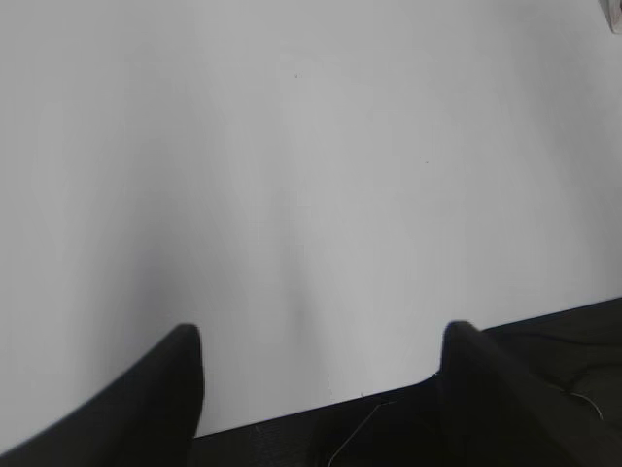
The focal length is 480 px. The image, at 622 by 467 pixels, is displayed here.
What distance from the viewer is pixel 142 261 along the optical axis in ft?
1.129

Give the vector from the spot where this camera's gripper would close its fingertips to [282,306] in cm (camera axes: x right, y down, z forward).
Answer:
(-2.4, 2.9, 21.4)

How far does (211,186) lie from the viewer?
36.1 centimetres

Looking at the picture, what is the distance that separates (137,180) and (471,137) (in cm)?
25.7

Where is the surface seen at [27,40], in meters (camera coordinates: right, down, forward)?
(-0.237, -0.148, 0.398)

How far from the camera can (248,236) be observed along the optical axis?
0.349 m

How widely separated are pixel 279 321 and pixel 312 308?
25 mm

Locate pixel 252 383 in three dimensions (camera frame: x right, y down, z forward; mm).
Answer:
(-41, 110, 320)

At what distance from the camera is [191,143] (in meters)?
0.371

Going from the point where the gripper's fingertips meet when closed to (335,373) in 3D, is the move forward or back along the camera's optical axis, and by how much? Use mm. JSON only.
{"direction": "forward", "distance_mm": 201}

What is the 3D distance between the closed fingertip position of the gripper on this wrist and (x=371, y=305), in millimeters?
218

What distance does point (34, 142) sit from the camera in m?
0.373

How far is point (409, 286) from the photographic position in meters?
0.335

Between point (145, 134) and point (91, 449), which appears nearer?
point (91, 449)

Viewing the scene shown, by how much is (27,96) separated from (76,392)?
0.233 metres

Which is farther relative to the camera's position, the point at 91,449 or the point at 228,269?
the point at 228,269

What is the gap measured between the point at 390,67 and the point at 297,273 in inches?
7.25

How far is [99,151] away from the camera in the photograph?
36.9 cm

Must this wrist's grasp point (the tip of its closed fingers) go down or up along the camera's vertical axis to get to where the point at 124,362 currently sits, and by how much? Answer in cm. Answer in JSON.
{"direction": "down", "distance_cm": 6.3}

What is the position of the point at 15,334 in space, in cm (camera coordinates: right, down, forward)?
(-20.6, 7.9, 33.2)

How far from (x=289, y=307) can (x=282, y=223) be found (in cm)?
6.2

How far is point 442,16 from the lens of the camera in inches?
15.78

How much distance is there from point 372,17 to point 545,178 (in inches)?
7.51

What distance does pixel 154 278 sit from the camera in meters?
0.340

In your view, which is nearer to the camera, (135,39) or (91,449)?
(91,449)
